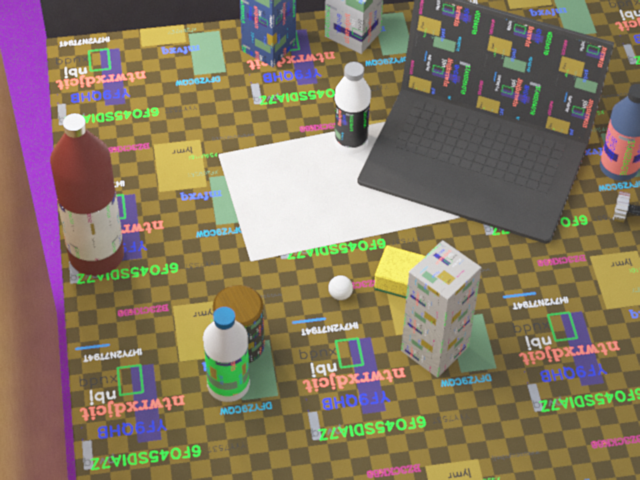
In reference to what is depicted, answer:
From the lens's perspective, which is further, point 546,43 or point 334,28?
point 334,28

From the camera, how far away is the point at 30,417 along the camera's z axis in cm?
252.9

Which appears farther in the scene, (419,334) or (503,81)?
(503,81)

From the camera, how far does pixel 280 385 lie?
233.0 centimetres

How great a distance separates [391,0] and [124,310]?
3.116 feet

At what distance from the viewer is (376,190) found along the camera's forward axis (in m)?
2.55

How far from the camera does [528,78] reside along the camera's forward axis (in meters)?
2.57

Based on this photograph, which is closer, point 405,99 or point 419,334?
point 419,334

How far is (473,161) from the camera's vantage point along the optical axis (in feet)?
8.46

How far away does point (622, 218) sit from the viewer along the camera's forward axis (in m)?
2.50

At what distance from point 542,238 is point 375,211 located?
0.886 ft

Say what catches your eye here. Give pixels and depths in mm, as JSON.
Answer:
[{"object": "laptop", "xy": [490, 117], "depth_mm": 2639}, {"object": "ball", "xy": [340, 287], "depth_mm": 2397}]

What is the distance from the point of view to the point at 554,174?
2565 millimetres

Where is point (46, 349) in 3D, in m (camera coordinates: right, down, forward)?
(-0.526, 0.210, 3.017)

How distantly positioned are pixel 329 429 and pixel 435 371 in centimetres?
18.3

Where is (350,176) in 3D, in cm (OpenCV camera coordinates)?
(5.0, -10.4, 257.3)

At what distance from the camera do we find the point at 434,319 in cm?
223.9

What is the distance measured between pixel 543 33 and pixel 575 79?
0.312 feet
